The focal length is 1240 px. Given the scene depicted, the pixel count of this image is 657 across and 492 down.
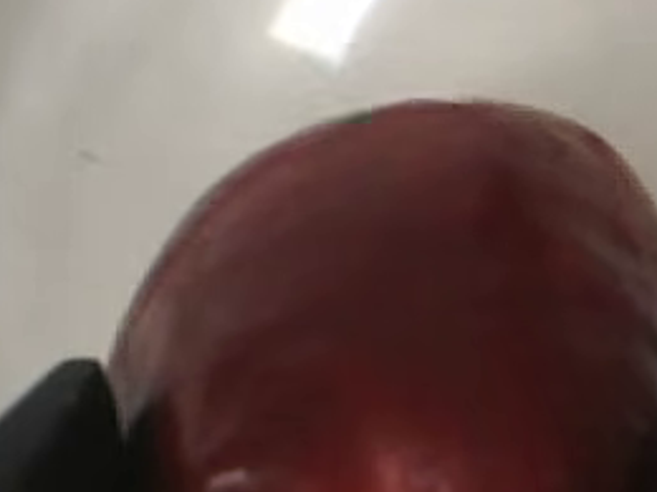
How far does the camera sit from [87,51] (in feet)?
0.79

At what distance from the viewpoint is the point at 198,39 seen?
0.23 metres

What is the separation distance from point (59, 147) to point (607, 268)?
0.16m

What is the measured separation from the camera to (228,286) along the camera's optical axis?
0.373ft

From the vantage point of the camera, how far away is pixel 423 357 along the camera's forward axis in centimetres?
10.0

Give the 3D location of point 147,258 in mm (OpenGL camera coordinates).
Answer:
(-35, -2, -247)

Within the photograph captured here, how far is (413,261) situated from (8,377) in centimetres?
17.1

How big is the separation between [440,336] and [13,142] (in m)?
0.16

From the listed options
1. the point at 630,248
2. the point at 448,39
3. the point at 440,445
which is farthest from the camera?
the point at 448,39

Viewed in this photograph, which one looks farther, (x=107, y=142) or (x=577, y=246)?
(x=107, y=142)

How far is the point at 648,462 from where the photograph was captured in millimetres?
101

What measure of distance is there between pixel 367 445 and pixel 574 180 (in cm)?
3.9

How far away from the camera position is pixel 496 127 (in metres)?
0.12

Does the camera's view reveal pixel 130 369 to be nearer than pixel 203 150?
Yes

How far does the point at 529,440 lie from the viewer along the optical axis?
96mm

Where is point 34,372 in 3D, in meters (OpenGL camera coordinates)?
(-0.059, -0.025, -0.261)

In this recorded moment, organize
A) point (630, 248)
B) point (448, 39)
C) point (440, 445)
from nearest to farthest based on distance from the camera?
point (440, 445)
point (630, 248)
point (448, 39)

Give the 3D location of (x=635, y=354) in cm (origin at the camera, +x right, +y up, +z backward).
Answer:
(2.7, -1.0, -10.6)

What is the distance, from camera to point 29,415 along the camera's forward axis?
106 mm

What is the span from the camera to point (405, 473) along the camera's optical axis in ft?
0.31

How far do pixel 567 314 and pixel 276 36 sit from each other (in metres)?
0.14

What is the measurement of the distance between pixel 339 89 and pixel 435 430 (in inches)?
5.60

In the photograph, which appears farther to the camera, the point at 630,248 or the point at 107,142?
the point at 107,142
